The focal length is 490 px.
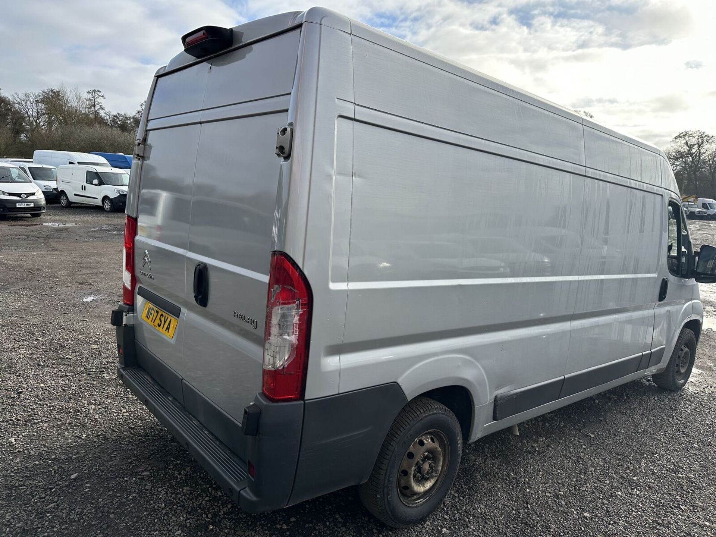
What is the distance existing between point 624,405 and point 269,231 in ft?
13.5

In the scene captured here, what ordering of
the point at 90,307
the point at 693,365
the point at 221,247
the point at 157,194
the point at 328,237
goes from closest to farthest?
the point at 328,237
the point at 221,247
the point at 157,194
the point at 693,365
the point at 90,307

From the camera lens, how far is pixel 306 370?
206 cm

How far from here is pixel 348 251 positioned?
212 centimetres

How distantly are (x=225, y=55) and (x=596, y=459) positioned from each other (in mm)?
3655

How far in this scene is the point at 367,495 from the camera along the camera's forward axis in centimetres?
249

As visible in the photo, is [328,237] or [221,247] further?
[221,247]

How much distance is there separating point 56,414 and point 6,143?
43.1 m

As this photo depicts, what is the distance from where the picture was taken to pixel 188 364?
108 inches

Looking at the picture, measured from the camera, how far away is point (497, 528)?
8.99ft

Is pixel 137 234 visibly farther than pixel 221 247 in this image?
Yes

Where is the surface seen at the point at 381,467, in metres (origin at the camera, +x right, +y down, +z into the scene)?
(0.12, 0.99, 2.43)

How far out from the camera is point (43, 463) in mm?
3018

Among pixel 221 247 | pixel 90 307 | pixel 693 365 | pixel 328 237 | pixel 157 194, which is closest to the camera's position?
pixel 328 237

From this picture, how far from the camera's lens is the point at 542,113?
3027 millimetres

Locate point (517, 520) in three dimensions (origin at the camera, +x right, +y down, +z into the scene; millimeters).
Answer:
(919, 1456, 2824)

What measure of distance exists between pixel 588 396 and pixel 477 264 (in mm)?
1894

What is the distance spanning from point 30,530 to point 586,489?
3.22m

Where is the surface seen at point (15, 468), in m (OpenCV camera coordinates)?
(-2.07, 1.21, 2.96)

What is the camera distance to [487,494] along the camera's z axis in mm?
3043

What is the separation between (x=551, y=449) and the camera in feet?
12.1

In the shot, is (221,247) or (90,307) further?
(90,307)

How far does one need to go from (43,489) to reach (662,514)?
144 inches
